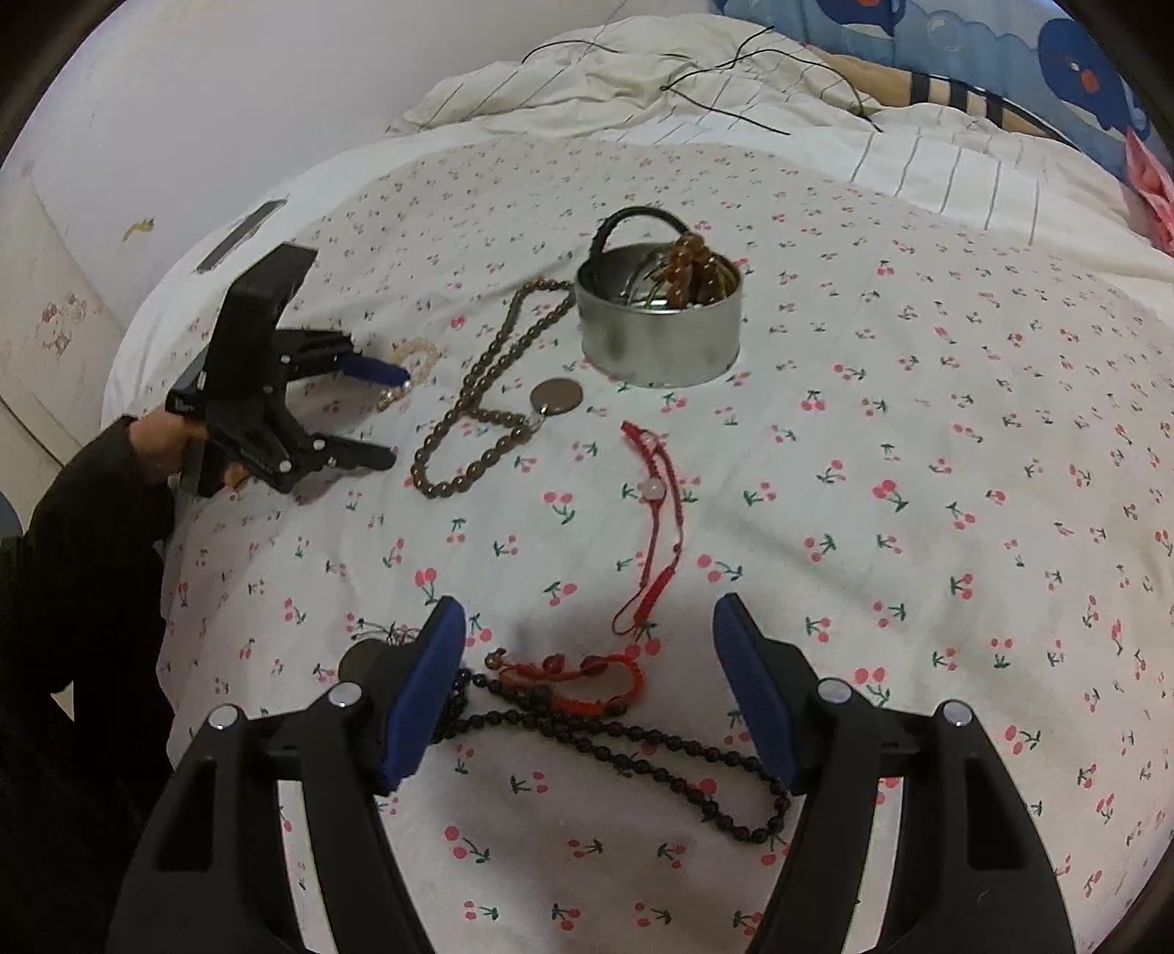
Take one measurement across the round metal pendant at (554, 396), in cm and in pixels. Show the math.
Physical size ≈ 2.5 cm
Opposite edges: (531, 405), (581, 388)
Apparent size = √((581 - 531)² + (405 - 388)²) = 53 px
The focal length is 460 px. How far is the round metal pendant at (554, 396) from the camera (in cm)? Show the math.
Depth = focal length × physical size / apparent size = 460 × 2.5 / 53 = 21.7 cm
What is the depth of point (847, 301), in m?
0.21
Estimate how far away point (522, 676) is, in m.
0.15
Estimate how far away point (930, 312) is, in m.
0.19
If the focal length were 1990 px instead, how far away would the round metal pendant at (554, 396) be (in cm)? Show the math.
Depth = focal length × physical size / apparent size = 1990 × 2.5 / 53 = 93.9 cm
